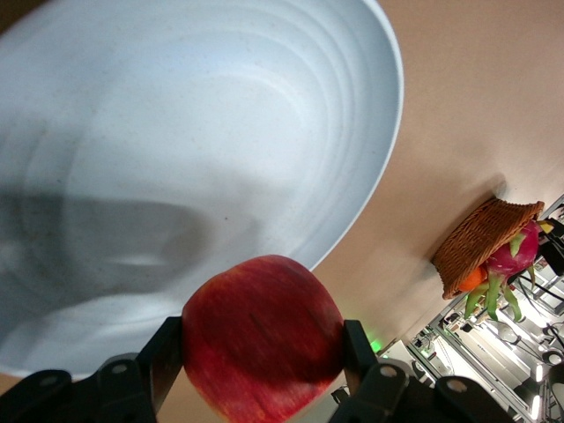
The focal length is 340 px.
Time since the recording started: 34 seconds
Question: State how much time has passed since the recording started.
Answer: 34 seconds

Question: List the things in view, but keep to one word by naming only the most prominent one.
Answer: Plate

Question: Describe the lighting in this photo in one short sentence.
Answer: The scene is lit well enough to see clearly, with a soft dark shadow falling across the lower left.

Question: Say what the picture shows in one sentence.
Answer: A black gripper holds a red apple beside a large pale plate, with a wicker basket of fruit in the background.

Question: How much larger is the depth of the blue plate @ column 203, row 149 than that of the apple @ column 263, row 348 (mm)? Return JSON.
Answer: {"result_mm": 25}

